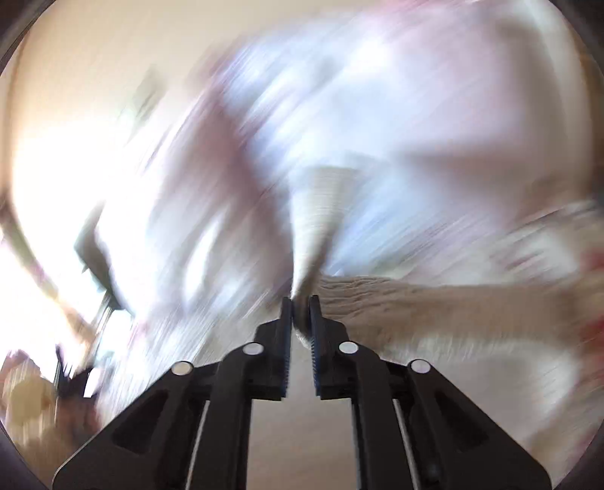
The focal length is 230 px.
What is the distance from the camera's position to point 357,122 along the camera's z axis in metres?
0.23

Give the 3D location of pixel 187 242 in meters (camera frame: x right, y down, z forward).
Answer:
(-0.189, -0.007, 0.353)

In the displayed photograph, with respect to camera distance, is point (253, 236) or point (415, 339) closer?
point (415, 339)

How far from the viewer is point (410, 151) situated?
22.8 cm

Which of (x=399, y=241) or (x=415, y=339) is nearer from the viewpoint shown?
(x=415, y=339)

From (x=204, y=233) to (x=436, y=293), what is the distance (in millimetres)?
332

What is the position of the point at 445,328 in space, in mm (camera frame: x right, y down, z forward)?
(141, 81, 186)

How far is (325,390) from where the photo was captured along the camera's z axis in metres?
0.07

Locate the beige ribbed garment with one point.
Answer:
(317,211)

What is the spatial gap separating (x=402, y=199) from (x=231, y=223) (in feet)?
0.78

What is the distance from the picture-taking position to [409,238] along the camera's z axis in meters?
0.28

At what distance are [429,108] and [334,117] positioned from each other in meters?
0.11

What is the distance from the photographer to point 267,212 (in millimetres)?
317

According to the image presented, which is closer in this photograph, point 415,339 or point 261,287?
point 415,339

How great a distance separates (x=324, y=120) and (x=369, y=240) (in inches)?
6.44

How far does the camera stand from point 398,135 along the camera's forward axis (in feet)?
0.74

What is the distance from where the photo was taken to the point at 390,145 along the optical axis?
0.23m

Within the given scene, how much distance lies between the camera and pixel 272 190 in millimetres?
300
